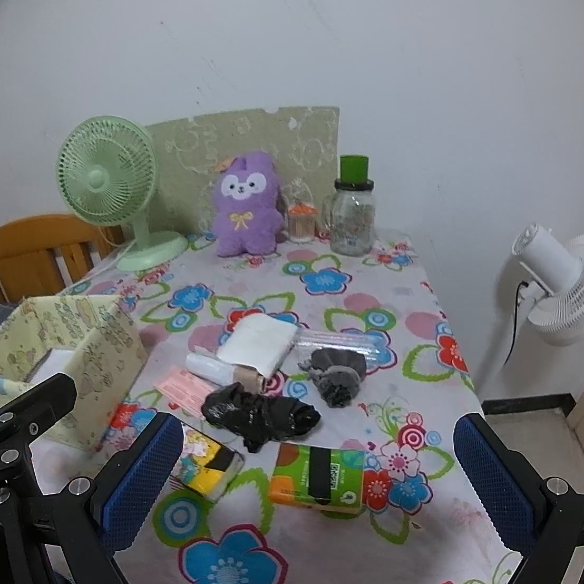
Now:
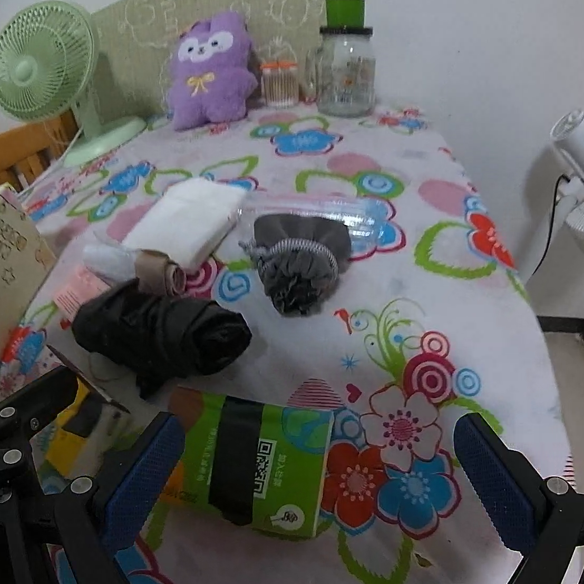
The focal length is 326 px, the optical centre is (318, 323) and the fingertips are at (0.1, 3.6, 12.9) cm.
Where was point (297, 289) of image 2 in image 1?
[339, 392]
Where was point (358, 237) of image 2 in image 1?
[369, 361]
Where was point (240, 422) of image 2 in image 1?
[320, 457]
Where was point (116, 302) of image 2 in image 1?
[235, 397]
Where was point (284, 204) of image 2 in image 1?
[324, 339]
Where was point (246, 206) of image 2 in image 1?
[299, 339]
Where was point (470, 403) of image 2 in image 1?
[435, 448]
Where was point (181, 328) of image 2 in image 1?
[285, 413]
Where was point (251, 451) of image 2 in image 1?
[327, 469]
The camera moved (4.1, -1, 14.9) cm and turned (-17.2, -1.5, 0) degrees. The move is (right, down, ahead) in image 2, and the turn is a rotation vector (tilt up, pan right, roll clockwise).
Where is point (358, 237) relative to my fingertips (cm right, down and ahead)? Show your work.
In image 1: (369, 361)
Lens distortion: too large to triangulate
Depth by eye ≈ 20.6 cm
Right of the camera ≈ 2.6 cm
Down from the camera ≈ -5.6 cm
Offset = (right, down, depth) − fingertips = (2.6, -5.6, 20.6) − (0.1, 3.6, 12.9) = (2.5, -9.2, 7.7) cm
Between the fingers? no
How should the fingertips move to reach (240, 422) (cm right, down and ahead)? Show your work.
In image 1: (320, 457)
Lens distortion: small
Without the rotation = (320, 457) rotated by (17.2, 1.5, 0) degrees = (328, 352)
Shift in x = 328 − 240 = 88 px
Pixels from centre = 328 − 318 = 10 px
Depth = (focal length × move right − pixels from centre × move ahead) ÷ shift = (326 × 4.1 − 10 × 14.9) ÷ 88 = (1336.6 − 149) ÷ 88 = 1187.6 ÷ 88 = 13.5 cm
Right of the camera ≈ -3.4 cm
Down from the camera ≈ 4.4 cm
Offset = (right, down, depth) − fingertips = (-3.4, 4.4, 13.5) − (0.1, 3.6, 12.9) = (-3.5, 0.8, 0.6) cm
Between the fingers? maybe
